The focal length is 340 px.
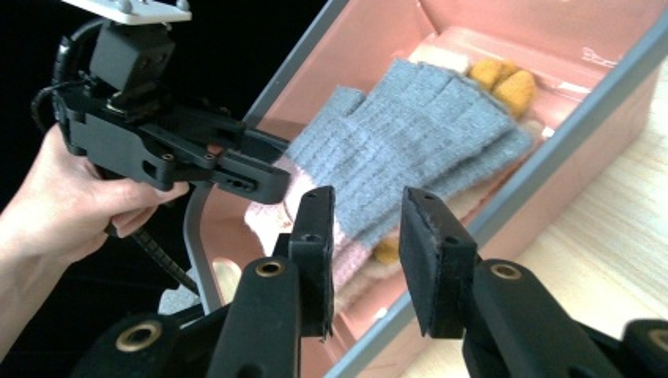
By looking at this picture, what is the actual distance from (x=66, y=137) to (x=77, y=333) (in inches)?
51.51

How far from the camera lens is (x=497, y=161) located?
169 millimetres

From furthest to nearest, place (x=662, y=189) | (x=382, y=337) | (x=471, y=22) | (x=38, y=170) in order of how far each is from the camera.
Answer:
(x=471, y=22) > (x=38, y=170) > (x=662, y=189) > (x=382, y=337)

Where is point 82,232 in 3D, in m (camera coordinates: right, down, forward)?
(-0.164, 0.028, 0.222)

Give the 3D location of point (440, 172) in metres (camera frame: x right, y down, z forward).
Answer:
(0.053, -0.008, 0.169)

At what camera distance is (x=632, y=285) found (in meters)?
0.159

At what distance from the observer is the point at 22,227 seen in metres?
0.210

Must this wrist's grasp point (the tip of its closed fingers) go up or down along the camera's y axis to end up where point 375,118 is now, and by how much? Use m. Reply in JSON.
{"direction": "up", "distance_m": 0.049}

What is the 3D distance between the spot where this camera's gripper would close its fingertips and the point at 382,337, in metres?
0.061

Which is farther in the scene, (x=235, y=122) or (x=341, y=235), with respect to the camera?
(x=235, y=122)

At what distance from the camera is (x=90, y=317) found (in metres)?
1.171

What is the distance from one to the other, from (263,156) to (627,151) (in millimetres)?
215

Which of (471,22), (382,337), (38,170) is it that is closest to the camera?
(382,337)

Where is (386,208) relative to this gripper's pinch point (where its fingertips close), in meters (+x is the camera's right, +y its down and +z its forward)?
(0.018, 0.003, 0.059)

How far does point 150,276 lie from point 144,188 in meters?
1.255

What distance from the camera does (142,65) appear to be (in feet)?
0.641

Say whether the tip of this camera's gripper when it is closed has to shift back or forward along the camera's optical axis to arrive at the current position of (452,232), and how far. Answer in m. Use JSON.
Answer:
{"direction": "back", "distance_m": 0.041}

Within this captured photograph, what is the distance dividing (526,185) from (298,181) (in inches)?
5.06

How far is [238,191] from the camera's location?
0.705ft

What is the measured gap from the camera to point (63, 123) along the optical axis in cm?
18.9

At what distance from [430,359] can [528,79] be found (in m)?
0.174

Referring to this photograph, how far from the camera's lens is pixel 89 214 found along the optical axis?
0.213 meters

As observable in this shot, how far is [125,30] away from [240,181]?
102 mm

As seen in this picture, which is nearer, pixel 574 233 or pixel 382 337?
pixel 382 337

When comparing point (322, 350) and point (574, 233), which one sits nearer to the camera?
point (574, 233)

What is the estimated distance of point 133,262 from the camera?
1.234 meters

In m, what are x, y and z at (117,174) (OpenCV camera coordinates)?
(-0.137, -0.009, 0.216)
